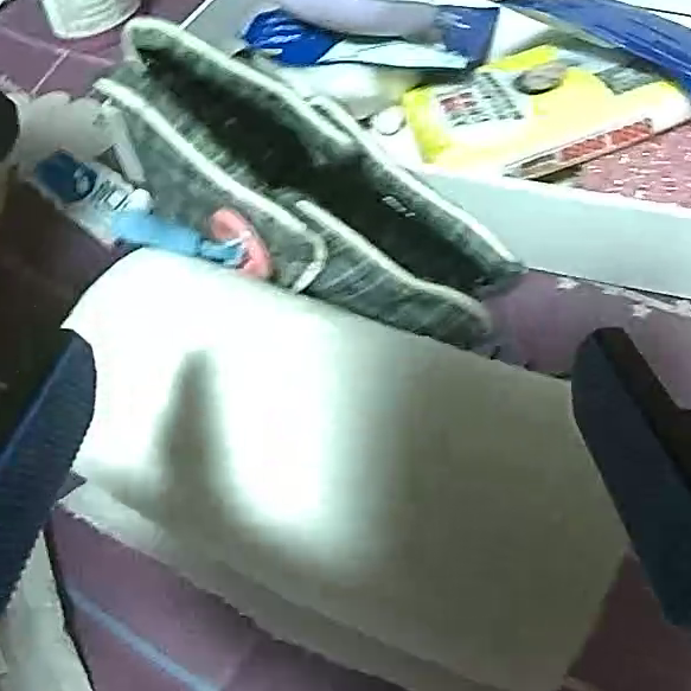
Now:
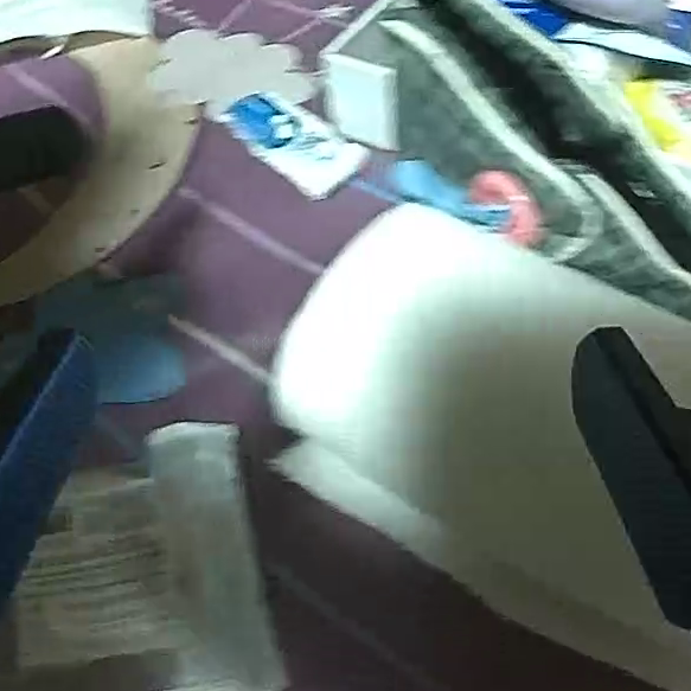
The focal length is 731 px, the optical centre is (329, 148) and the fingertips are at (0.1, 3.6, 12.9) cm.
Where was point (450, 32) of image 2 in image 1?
[163, 82]
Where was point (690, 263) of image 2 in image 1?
[446, 273]
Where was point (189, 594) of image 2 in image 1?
[6, 625]
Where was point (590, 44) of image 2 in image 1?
[352, 62]
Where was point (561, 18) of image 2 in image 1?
[326, 40]
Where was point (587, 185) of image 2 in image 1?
[303, 212]
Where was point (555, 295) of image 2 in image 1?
[302, 323]
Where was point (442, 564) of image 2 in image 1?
[210, 587]
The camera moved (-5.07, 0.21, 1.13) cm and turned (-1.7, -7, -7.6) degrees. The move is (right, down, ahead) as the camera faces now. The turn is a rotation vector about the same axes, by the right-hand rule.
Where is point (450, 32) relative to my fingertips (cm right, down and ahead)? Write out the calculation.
In image 1: (163, 82)
Lens distortion: small
With the camera's turn undone = (163, 82) rotated by (1.7, 7, 7.6) degrees = (266, 46)
Disparity in x = 266 − 450 = -184 px
Pixels from centre = 266 − 329 = -63 px
Depth = (focal length × move right − pixels from centre × move ahead) ÷ disparity = (731 × (-5.07) − (-63) × 1.13) ÷ (-184) = (-3706.17 − (-71.19)) ÷ (-184) = -3634.98 ÷ (-184) = 19.8 cm
Right of the camera = (x − centre x) × depth ÷ focal length = (450 − 329) × 19.8 ÷ 731 = 3.3 cm
Down from the camera = (y − centre y) × depth ÷ focal length = (32 − 148) × 19.8 ÷ 731 = -3.1 cm
From the fingertips = (right, down, depth) − fingertips = (3.3, -3.1, 19.8) − (0.1, 3.6, 12.9) = (3.2, -6.7, 6.9) cm
If I closed now, would that point be between the fingertips? no
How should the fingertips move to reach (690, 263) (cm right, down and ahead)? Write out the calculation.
In image 1: (446, 273)
Lens distortion: too large to triangulate
Depth ≈ 19.9 cm
Right of the camera ≈ 10.9 cm
Down from the camera ≈ 3.5 cm
From the fingertips = (right, down, depth) − fingertips = (10.9, 3.5, 19.9) − (0.1, 3.6, 12.9) = (10.8, -0.1, 7.0) cm
If I closed now, would that point be between the fingertips? no
